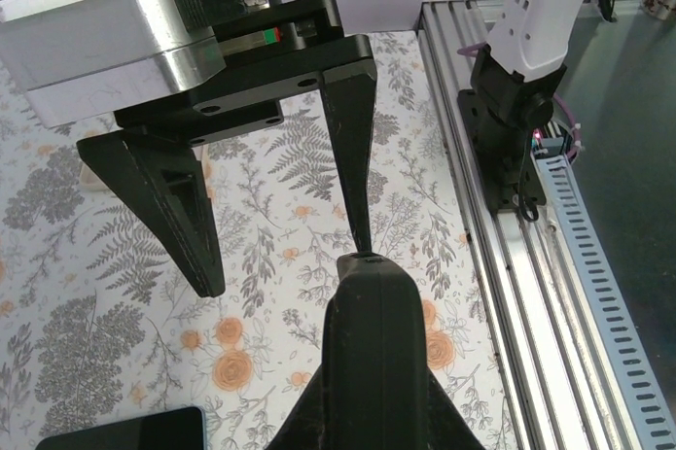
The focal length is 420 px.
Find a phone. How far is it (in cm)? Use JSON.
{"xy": [159, 439], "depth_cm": 38.0}
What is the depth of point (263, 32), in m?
0.154
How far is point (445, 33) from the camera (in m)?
0.666
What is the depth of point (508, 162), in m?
0.518
